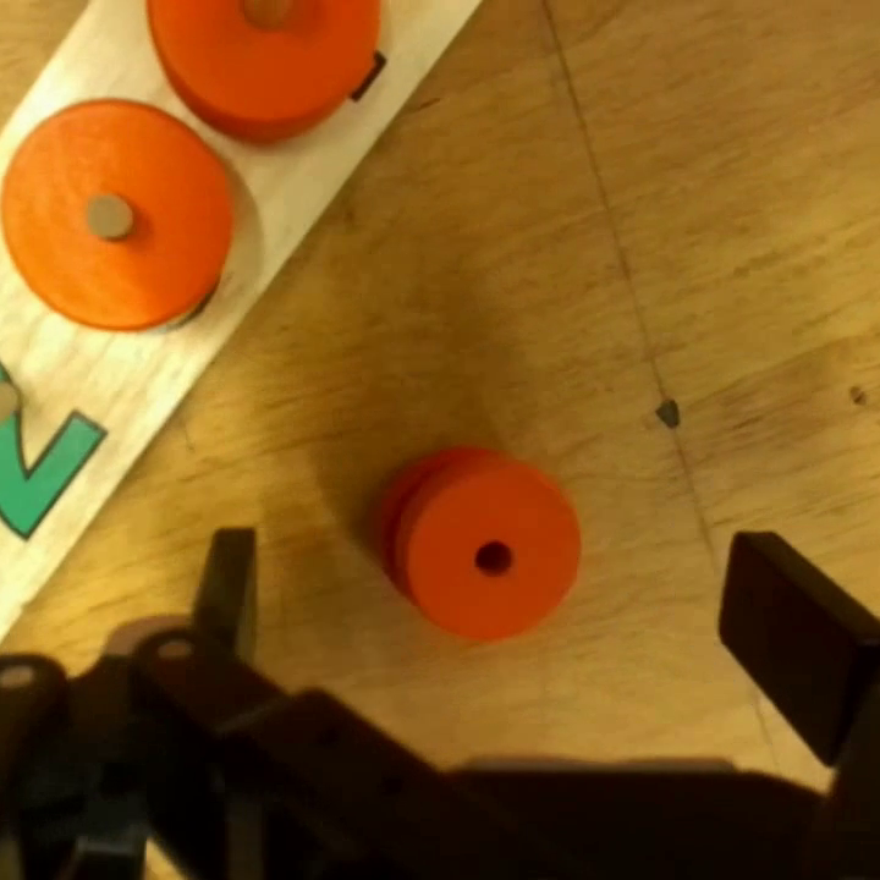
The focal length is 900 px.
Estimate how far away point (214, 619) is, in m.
0.126
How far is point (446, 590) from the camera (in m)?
0.173
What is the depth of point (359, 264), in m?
0.181
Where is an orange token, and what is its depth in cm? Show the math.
Position in the image: (119, 212)
Endpoints: (0, 215), (232, 215)
Size in the image = 232 - 0 = 232 px
True size ≈ 3.6 cm
Distance = focal length · true size / size in the image = 900 · 3.6 / 232 = 14.0 cm
